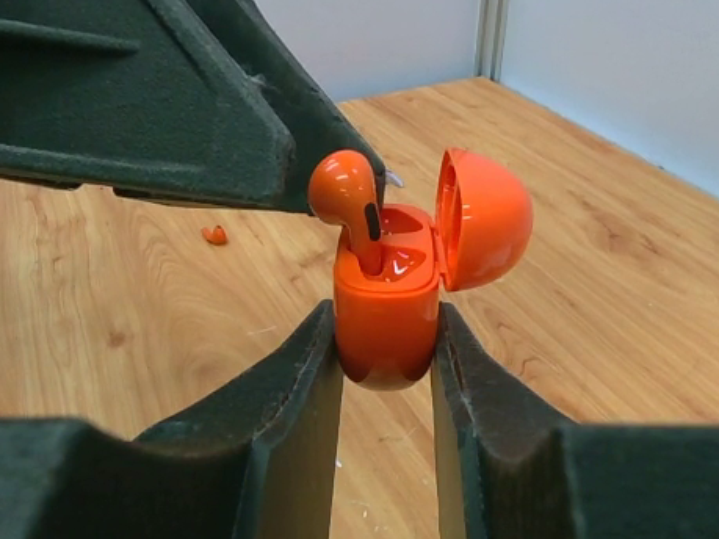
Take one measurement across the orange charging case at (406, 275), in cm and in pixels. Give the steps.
Actual size ≈ 4.7 cm
Opposite edges: (340, 356), (497, 165)
Apparent size = √((497 − 340)² + (356 − 165)²) = 247 px
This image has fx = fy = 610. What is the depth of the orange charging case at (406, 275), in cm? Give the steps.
Distance from the camera = focal length × actual size ÷ apparent size = 610 × 4.7 ÷ 247 = 11.6 cm
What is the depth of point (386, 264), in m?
0.113
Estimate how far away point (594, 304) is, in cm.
50.1
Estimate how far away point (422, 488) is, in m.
0.355
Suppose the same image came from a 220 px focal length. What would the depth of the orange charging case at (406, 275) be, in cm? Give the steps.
Distance from the camera = focal length × actual size ÷ apparent size = 220 × 4.7 ÷ 247 = 4.2 cm
